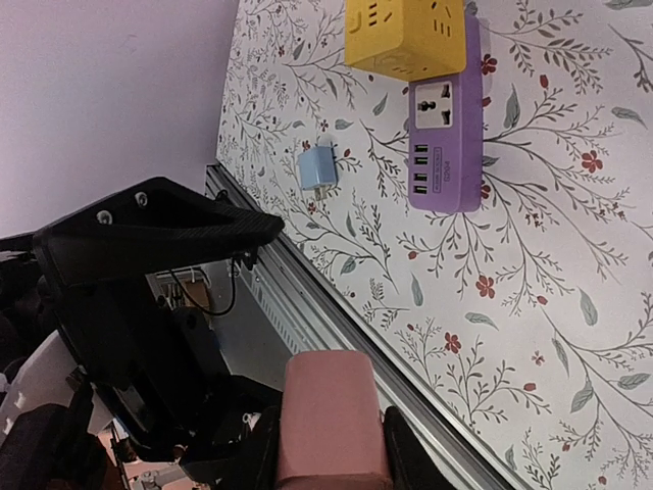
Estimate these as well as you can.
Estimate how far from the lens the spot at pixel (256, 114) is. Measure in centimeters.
53.6
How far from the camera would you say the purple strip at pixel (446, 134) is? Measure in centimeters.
22.7
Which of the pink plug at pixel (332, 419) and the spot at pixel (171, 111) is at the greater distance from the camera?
spot at pixel (171, 111)
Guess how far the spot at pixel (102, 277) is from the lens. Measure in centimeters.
9.8
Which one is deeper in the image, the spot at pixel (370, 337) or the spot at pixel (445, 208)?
spot at pixel (370, 337)
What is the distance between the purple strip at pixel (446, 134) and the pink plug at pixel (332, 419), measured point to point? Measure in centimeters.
20.8
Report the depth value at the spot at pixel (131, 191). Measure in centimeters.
12.4
